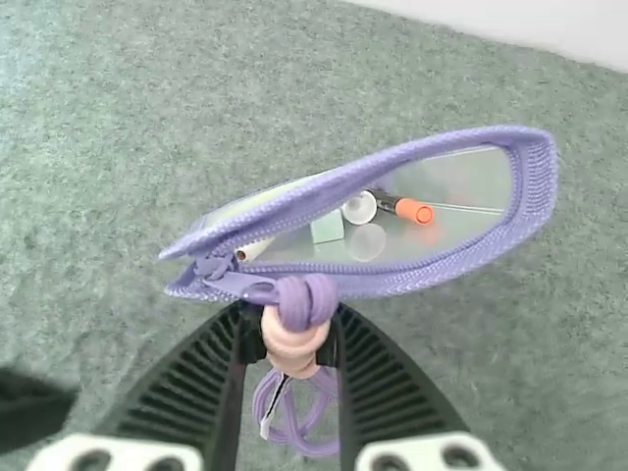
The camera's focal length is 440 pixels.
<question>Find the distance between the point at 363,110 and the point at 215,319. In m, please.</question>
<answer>0.296</answer>
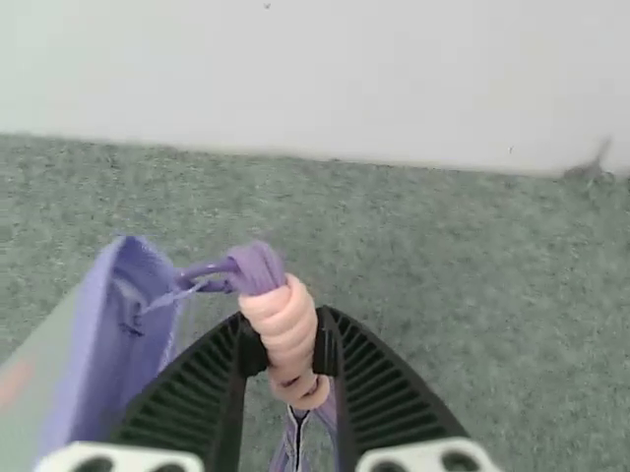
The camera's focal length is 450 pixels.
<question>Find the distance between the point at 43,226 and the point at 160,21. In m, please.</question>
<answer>0.164</answer>
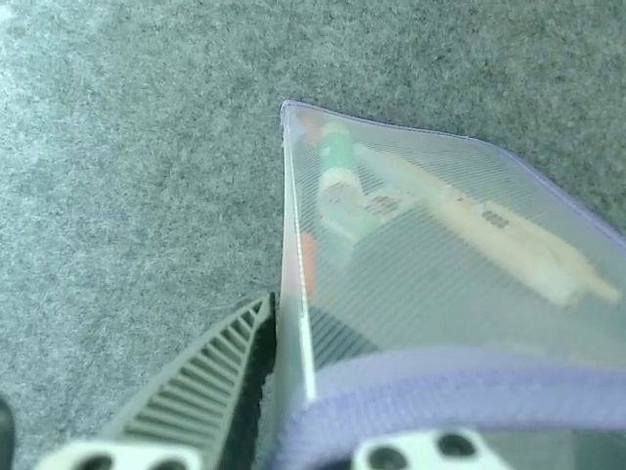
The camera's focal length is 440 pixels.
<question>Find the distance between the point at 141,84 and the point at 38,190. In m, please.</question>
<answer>0.076</answer>
